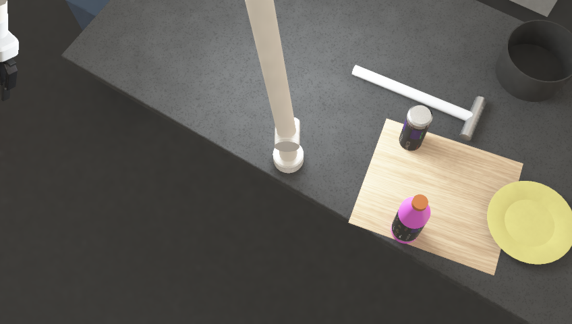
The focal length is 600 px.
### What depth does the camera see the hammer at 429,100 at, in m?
That's 1.41 m.

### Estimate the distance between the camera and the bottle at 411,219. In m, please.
Looks like 1.17 m.

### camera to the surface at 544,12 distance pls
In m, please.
2.62 m or so.

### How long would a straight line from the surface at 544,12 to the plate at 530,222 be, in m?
Estimated: 1.64 m.

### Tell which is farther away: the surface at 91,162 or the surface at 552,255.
The farther one is the surface at 91,162.

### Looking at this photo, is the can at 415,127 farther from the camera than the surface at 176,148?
no

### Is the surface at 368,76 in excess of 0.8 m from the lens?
yes

